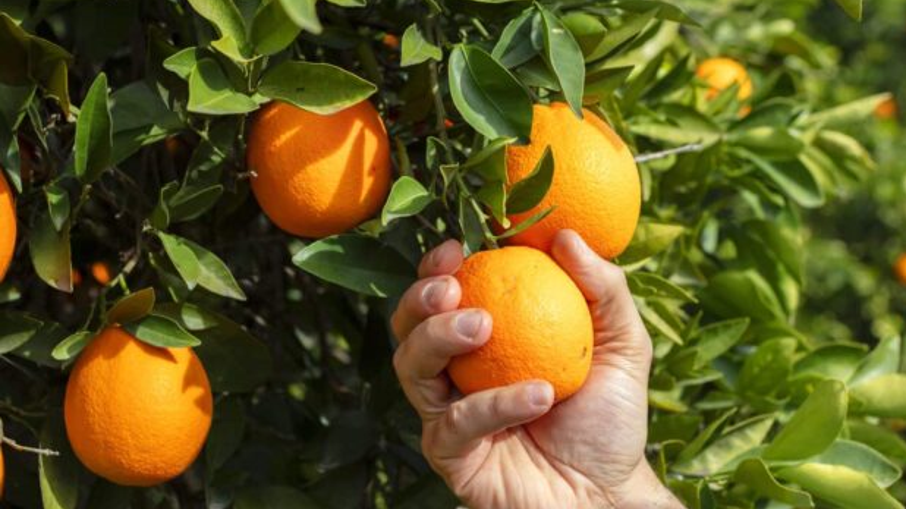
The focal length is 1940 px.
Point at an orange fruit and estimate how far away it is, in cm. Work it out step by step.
Location: (137, 408)
Edge pixels: (96, 336), (175, 475)
Apparent span = sqrt((175 - 96)^2 + (475 - 336)^2) = 160 px
True span ≈ 8.9 cm
Distance from the camera = focal length * true span / apparent span = 1940 * 8.9 / 160 = 107.9 cm
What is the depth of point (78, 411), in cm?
108.2
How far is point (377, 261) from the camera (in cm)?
112.8
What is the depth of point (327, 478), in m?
1.250
